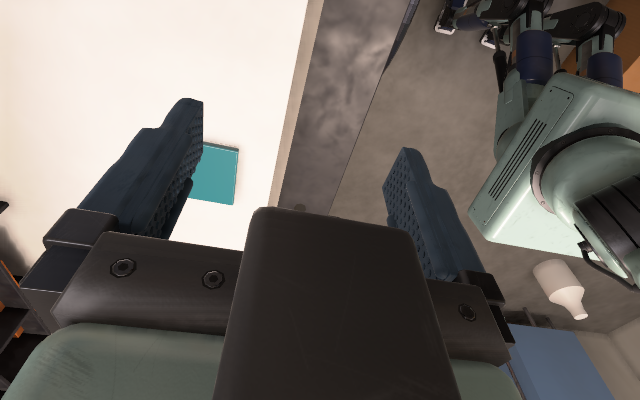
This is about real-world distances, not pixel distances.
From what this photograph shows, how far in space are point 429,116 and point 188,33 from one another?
4.087 feet

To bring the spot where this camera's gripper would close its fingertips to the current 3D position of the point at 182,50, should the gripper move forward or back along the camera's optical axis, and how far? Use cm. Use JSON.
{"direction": "forward", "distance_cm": 14.0}

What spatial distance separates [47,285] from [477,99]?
1500 mm

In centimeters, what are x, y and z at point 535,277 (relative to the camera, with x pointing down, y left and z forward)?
(54.5, -151.5, 219.9)

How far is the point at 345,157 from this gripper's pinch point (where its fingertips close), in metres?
0.326

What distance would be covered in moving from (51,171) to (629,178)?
694mm

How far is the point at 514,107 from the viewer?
2.158 feet

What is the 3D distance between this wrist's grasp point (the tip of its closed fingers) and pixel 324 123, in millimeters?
293

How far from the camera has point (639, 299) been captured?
2415 mm

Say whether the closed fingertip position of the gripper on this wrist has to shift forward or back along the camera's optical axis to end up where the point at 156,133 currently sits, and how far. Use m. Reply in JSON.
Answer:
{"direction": "back", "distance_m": 0.044}

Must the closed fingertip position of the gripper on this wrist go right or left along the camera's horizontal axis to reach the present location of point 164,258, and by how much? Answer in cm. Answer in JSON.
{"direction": "left", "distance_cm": 2.5}

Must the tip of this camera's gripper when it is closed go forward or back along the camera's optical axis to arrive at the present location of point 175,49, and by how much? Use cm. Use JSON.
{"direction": "forward", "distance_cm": 13.9}

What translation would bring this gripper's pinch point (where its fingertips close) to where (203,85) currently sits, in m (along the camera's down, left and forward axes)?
(-0.091, 0.110, 0.162)

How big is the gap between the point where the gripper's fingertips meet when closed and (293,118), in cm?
29.0

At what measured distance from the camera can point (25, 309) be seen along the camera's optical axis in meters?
0.502

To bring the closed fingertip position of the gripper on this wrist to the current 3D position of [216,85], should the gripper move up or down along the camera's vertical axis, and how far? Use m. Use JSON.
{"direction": "up", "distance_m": 0.091}

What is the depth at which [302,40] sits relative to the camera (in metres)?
0.365

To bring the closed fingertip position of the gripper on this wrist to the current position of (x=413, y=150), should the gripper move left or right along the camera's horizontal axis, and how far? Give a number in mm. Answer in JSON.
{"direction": "right", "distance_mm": 54}

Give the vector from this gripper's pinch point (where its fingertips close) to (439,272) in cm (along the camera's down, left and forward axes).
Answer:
(4.9, -4.8, -5.4)

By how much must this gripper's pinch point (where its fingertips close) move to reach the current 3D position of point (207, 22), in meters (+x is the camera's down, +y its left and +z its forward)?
(-0.133, 0.092, 0.124)
